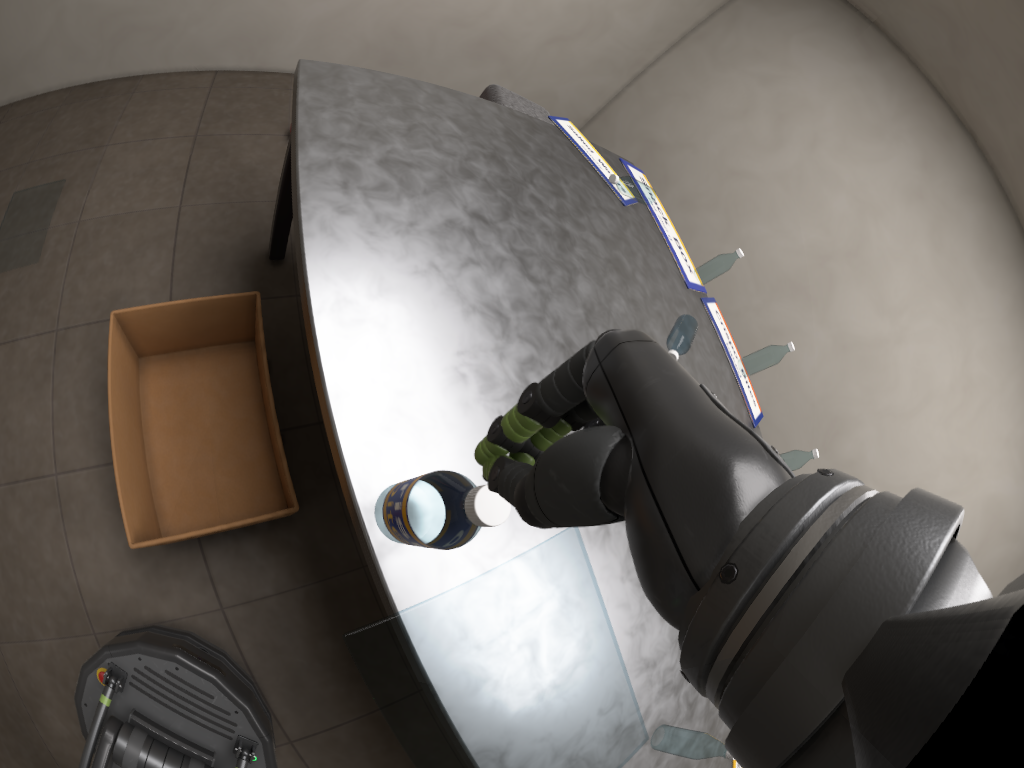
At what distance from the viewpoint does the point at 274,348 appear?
1050 mm

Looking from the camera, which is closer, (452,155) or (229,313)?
(452,155)

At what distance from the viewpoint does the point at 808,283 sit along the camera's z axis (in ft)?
5.625

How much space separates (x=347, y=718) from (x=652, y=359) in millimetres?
1291

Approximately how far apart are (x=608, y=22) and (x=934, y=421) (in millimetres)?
3090

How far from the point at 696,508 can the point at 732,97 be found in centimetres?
288.6

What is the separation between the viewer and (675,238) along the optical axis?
1.297 metres

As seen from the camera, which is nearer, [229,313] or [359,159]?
[359,159]

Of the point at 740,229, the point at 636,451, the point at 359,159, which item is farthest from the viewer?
the point at 740,229

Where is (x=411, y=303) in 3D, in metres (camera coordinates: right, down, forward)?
(-0.147, -0.118, 0.544)

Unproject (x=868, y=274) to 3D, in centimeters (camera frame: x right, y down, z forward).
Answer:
(195.4, -60.0, 141.5)

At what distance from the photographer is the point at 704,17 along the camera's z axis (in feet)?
5.286

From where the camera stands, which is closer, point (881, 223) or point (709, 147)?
point (881, 223)

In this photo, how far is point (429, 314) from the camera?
0.556 m

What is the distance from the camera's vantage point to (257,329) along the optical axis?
85.3cm

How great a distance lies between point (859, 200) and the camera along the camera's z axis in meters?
1.348

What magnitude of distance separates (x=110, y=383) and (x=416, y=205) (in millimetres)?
791

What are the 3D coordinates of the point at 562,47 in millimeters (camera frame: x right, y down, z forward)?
(331, -2209, 1843)

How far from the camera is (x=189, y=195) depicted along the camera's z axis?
0.967m

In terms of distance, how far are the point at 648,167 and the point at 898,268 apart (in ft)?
5.939

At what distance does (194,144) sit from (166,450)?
128.0cm

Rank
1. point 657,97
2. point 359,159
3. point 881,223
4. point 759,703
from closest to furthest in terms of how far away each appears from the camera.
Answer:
point 759,703 → point 359,159 → point 881,223 → point 657,97

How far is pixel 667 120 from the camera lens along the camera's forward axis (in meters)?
2.139
